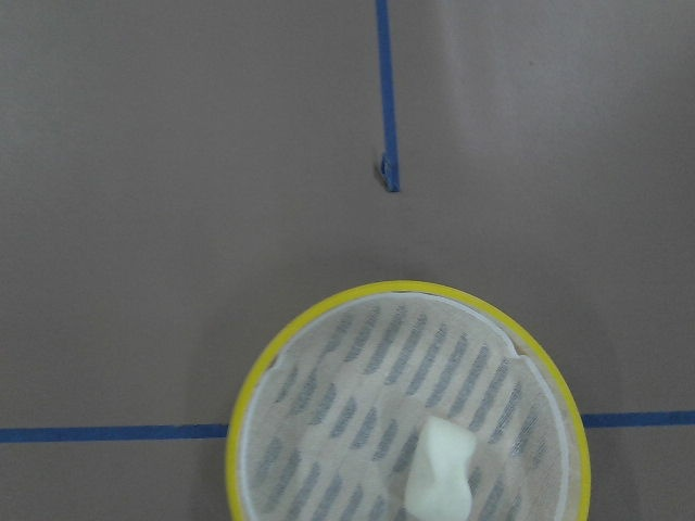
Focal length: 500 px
So how far away from us is the point at <482, 18> in this picture in cm?
=> Estimated at 42.4 cm.
So how far away from us is the point at <197, 175> in this picture in cm?
=> Estimated at 39.8 cm.
So how far away from us is the point at <692, 306> in this picture in cm?
=> Estimated at 38.1 cm.
So how far away from us is the point at <623, 499> in this picture in cm?
=> Estimated at 35.6 cm.
So how far away from us is the point at <110, 313> in this picture in cm?
=> Estimated at 37.9 cm.
So how far away from us is the point at <344, 480> in this picture in cm?
=> Estimated at 33.5 cm.
